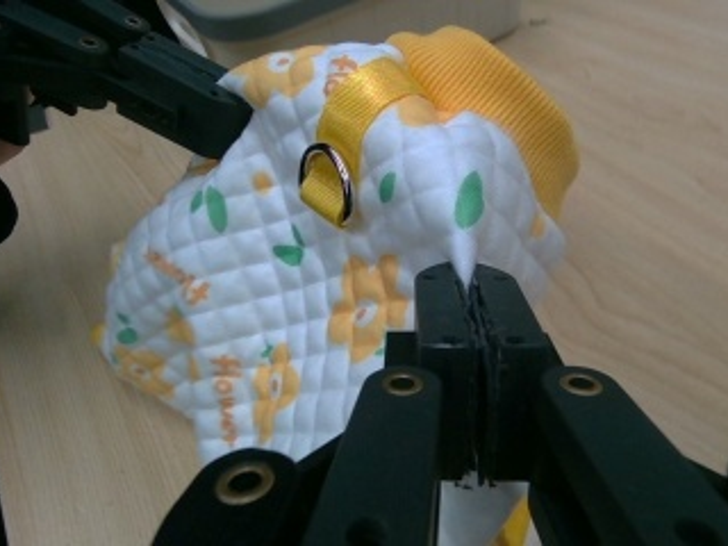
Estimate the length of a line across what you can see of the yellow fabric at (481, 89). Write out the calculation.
Physical span ≈ 6.9 cm
Edges: (426, 37), (572, 177)
Apparent span = √((572 - 426)² + (177 - 37)²) = 202 px
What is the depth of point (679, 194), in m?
0.268
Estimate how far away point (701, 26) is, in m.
0.386
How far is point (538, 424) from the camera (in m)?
0.075
